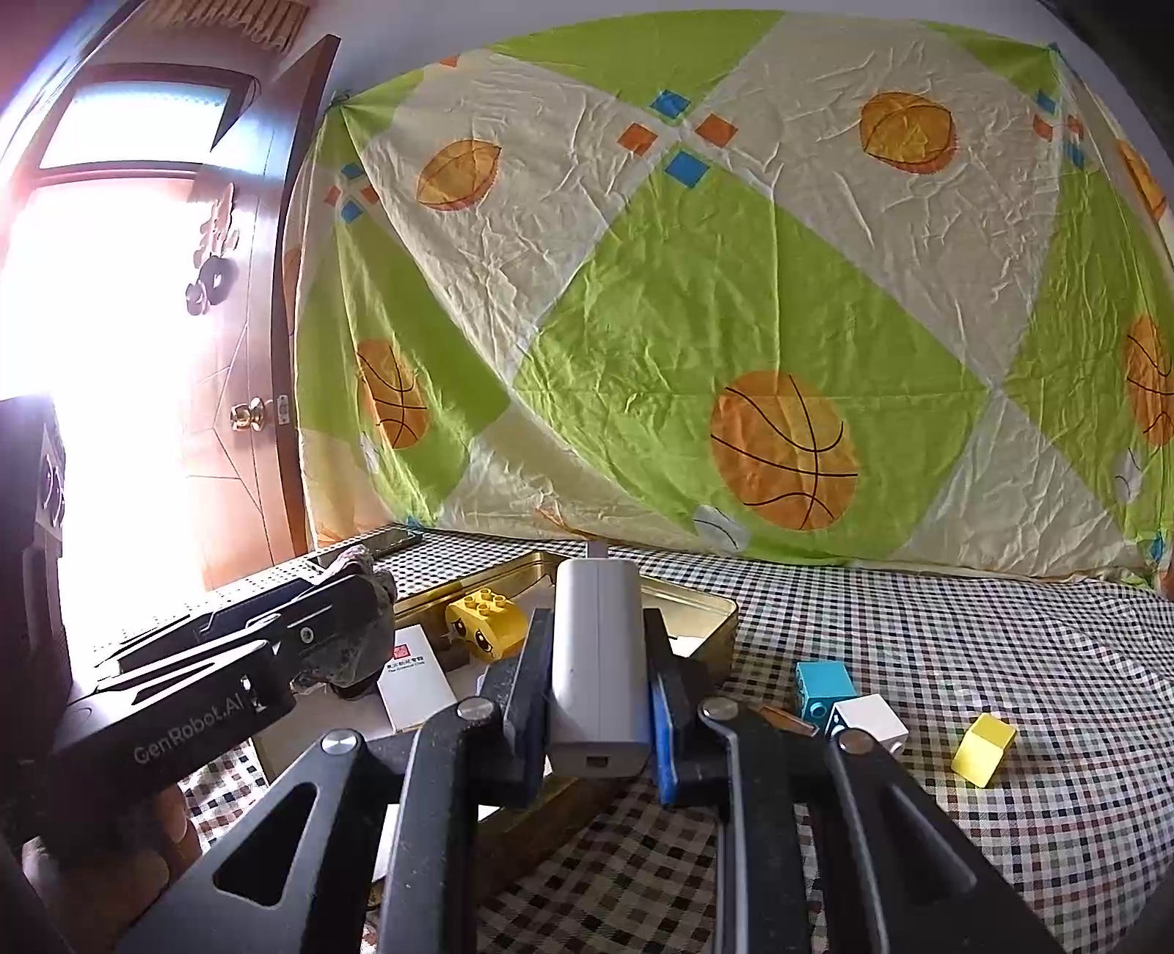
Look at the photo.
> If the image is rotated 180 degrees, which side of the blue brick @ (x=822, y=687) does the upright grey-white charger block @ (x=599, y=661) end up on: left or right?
Right.
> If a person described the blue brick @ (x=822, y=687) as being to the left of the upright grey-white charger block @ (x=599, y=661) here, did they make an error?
Yes.
